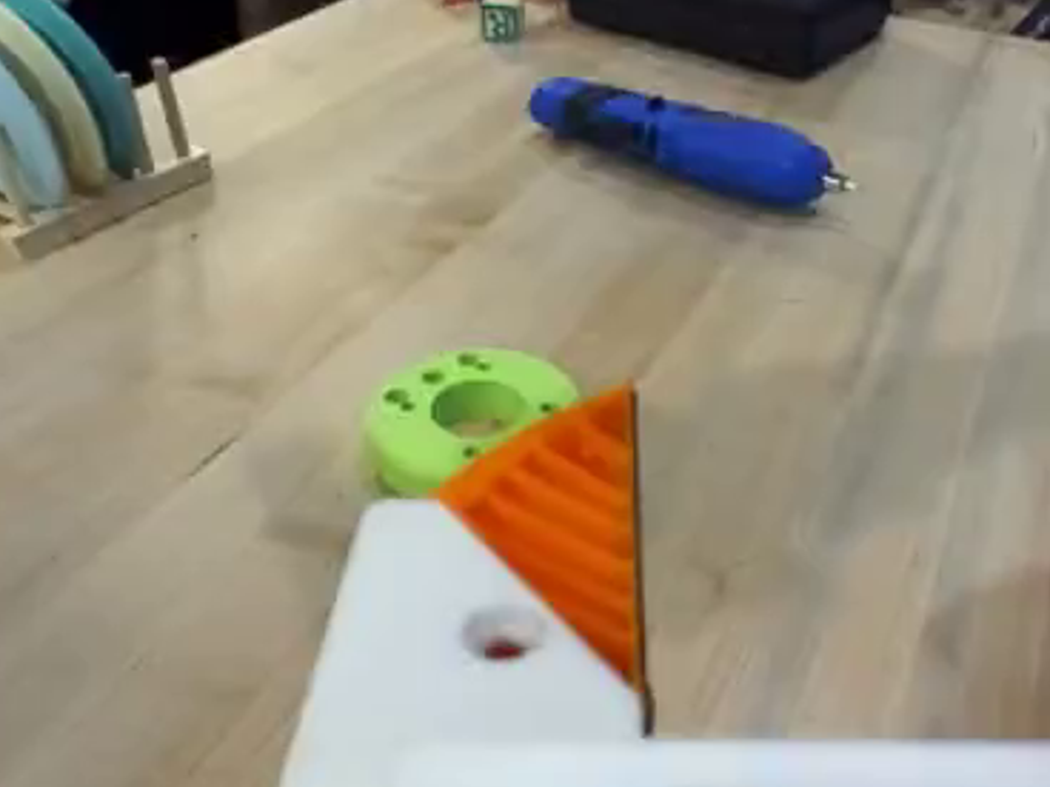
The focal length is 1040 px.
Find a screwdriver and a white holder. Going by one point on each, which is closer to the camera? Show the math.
Screwdriver: at (743, 158), depth: about 60.0 cm
White holder: at (38, 229), depth: about 53.8 cm
Comparison: 53.8 < 60.0
Closer to the camera: white holder
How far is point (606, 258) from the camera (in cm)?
56.4
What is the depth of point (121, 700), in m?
0.328
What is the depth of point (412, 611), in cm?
13.6
